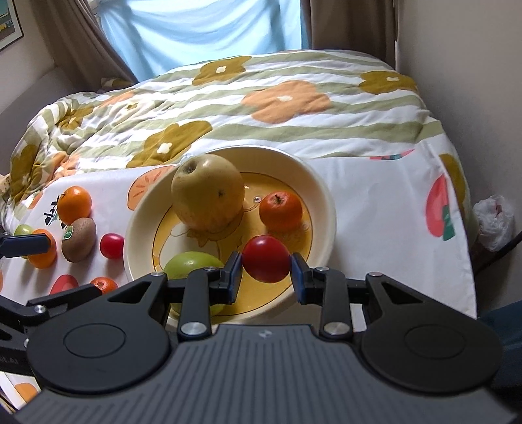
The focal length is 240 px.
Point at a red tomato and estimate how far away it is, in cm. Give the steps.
Location: (265, 258)
Edge pixels: (247, 242), (285, 276)
Apparent span = √((285 - 247)² + (276 - 242)²) = 51 px
Real span ≈ 2.9 cm
Distance = focal length × real span / apparent span = 240 × 2.9 / 51 = 13.6 cm
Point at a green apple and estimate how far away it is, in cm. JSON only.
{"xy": [185, 262], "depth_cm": 16.8}
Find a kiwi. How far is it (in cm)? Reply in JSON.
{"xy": [78, 240], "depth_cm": 23.0}
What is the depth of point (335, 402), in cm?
3.3
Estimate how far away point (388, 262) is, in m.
0.192
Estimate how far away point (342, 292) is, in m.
0.078
